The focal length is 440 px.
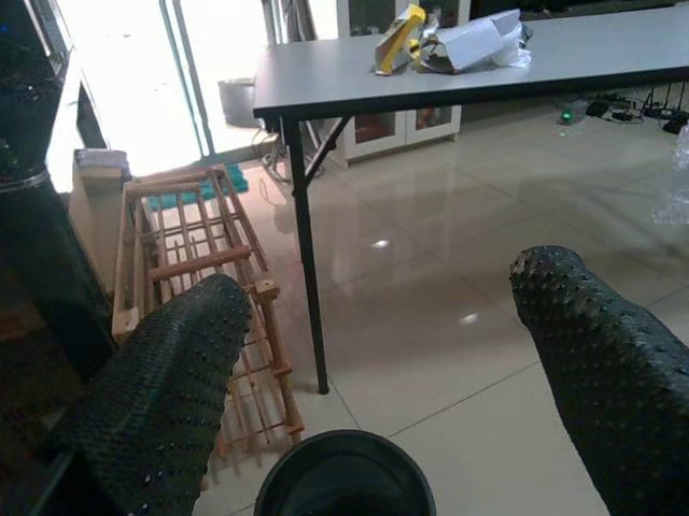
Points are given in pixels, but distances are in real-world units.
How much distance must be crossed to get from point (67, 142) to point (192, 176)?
298 millimetres

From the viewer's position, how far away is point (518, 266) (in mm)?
98

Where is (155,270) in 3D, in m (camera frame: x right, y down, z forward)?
(-0.306, 0.013, 0.688)

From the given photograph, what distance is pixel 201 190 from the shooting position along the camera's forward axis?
1013mm

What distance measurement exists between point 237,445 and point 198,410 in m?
0.96

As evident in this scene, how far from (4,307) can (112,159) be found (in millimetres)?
626

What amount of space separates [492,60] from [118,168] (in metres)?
0.92

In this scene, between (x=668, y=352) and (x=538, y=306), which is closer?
(x=668, y=352)

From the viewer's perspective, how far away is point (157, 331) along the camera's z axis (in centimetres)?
7.2

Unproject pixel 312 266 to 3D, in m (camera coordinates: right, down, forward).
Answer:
(-0.071, 0.008, 0.848)

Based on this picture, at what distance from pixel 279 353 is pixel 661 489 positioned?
2.414ft

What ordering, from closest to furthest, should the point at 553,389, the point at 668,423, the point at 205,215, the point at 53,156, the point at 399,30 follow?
the point at 668,423
the point at 553,389
the point at 53,156
the point at 399,30
the point at 205,215

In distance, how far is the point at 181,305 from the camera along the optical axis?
0.08 m

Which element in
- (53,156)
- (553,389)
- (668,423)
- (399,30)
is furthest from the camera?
(399,30)

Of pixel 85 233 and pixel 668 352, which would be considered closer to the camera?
pixel 668 352

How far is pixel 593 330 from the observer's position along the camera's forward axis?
7.2 cm

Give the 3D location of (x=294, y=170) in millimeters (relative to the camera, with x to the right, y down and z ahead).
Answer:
(-94, -157, 750)

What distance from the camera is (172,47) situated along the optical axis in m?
1.86

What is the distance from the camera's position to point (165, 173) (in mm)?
999

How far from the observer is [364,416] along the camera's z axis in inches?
38.51

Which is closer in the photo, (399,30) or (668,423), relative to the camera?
(668,423)

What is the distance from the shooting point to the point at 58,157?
0.60m
